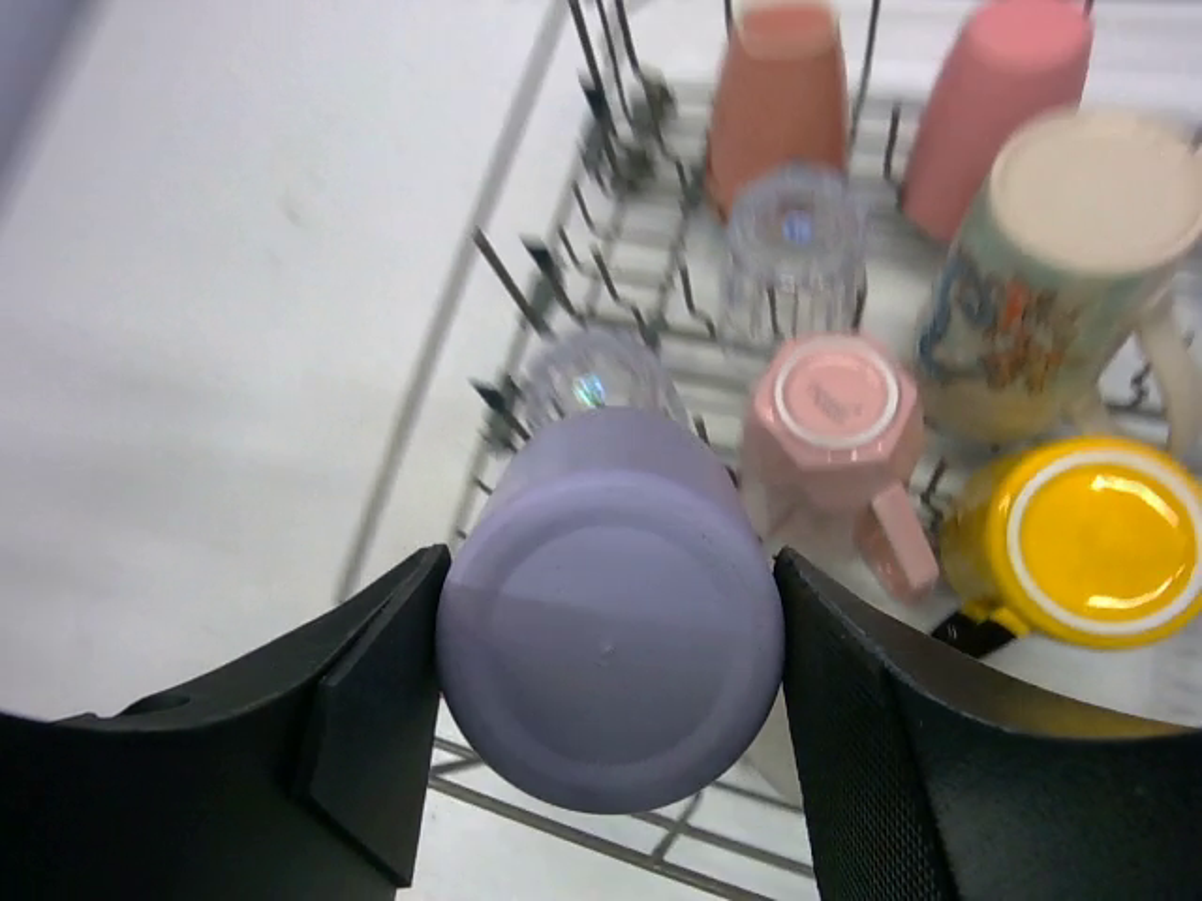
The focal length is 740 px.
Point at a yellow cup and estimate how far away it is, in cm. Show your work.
Location: (1071, 543)
Edge pixels: (1067, 440), (1067, 641)
Apparent size = 641 - 440 = 201 px
Real size ≈ 7.7 cm
Distance = focal length × real size / apparent size = 740 × 7.7 / 201 = 28.3 cm
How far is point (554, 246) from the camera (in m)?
0.514
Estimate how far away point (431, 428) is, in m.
0.496
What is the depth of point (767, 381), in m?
0.300
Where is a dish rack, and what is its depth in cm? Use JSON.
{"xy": [628, 258], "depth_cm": 50.1}
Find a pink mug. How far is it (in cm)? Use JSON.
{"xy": [832, 427], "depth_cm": 28.6}
